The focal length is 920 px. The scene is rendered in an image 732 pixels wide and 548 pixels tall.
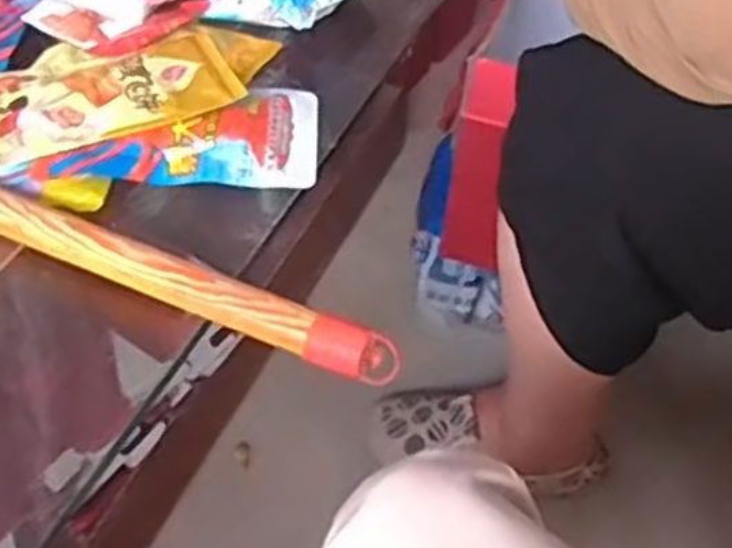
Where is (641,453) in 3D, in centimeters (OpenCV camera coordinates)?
(28.7, 18.4, 97.3)

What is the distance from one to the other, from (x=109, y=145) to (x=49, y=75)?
0.084m

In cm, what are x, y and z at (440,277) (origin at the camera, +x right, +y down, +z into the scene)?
(8.6, 0.2, 105.2)

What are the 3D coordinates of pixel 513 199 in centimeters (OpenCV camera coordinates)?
(10.9, -5.6, 67.7)

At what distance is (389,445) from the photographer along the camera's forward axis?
3.236ft

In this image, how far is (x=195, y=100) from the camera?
578mm

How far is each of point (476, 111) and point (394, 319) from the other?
33.0 cm

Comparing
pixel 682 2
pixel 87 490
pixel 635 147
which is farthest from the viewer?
pixel 87 490

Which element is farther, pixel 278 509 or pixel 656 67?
pixel 278 509

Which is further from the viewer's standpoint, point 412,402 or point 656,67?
point 412,402

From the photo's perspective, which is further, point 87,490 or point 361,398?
point 361,398

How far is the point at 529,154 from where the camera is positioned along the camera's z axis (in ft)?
2.130

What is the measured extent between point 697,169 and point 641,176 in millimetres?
36

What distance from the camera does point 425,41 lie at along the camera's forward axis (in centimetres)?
140.1

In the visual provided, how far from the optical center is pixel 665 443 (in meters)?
0.980

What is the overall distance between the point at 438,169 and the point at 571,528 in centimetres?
40.4

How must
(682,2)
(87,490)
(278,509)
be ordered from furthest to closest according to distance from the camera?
(278,509) → (87,490) → (682,2)

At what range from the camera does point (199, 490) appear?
95.6cm

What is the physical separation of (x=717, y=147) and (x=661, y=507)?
0.495 metres

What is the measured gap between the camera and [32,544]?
0.789 metres

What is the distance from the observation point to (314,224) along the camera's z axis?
1.067 metres

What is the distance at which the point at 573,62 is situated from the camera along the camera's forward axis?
0.610 m

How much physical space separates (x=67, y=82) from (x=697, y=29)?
39.9 cm
